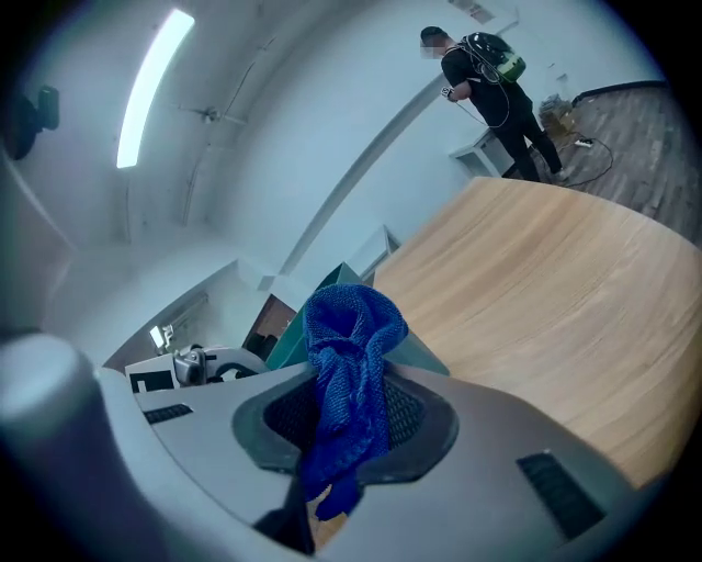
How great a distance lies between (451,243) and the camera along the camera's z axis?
54.0cm

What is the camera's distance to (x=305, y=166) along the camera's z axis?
185.0cm

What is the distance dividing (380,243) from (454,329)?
52.20 inches

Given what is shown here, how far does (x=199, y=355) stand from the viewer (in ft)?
0.550

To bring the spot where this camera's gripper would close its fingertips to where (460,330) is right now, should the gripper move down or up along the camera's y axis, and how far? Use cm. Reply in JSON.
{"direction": "down", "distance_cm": 5.8}

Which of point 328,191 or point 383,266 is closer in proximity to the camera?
point 383,266

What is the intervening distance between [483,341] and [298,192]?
7.750 feet

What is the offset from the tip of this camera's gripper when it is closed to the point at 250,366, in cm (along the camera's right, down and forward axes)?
(-13.2, 7.2, 9.7)

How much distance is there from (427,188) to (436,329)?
6.723 feet

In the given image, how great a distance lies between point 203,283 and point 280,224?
1402 mm

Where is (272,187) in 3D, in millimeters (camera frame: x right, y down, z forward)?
(-1043, -1269, 2032)

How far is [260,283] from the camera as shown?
2.641 metres

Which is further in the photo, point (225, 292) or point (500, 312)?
point (225, 292)

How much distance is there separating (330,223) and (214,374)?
7.495ft

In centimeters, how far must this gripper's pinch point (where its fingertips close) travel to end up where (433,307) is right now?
40.1

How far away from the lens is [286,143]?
1719mm

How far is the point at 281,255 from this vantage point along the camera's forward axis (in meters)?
2.544

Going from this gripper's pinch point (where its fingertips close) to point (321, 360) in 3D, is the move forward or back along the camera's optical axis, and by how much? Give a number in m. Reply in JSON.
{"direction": "back", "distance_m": 0.024}

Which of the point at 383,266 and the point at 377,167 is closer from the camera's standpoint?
the point at 383,266

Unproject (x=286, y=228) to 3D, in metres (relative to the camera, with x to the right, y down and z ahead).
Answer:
(-0.893, -0.729, 2.310)

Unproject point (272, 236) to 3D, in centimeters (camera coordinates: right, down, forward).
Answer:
(-115.9, -64.8, 240.4)

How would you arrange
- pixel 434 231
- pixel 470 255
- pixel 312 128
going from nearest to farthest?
1. pixel 470 255
2. pixel 434 231
3. pixel 312 128

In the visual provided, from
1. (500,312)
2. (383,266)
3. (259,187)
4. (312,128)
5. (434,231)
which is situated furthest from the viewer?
(259,187)

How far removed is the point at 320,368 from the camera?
0.266ft

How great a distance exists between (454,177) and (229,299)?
4.676 m

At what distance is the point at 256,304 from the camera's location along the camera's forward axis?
10.666 ft

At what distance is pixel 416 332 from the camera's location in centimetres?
42.3
